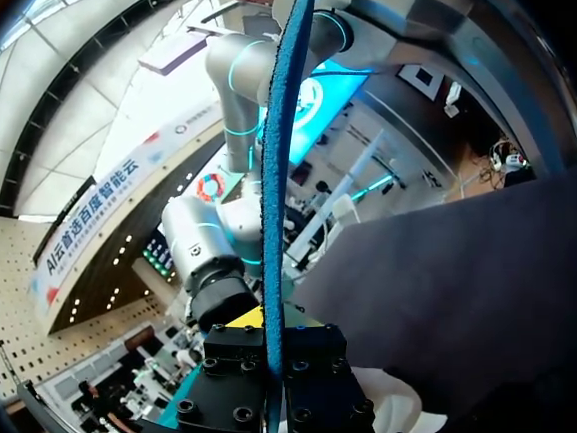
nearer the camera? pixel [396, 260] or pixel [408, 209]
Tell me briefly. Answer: Between pixel [396, 260] and pixel [408, 209], the one that comes first in depth is pixel [396, 260].
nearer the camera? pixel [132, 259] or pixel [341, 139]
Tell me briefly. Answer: Between pixel [132, 259] and pixel [341, 139], the one that comes first in depth is pixel [341, 139].
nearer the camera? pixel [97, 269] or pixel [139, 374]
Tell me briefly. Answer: Between pixel [97, 269] and pixel [139, 374], the one that comes first in depth is pixel [139, 374].
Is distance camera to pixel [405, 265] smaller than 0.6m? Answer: yes
